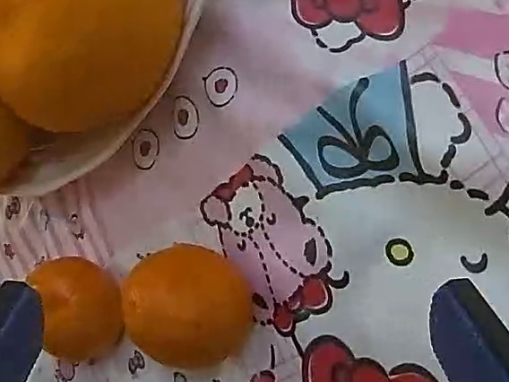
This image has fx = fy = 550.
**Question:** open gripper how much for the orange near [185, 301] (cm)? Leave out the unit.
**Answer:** 4.3

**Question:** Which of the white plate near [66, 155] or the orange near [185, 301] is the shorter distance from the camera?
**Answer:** orange

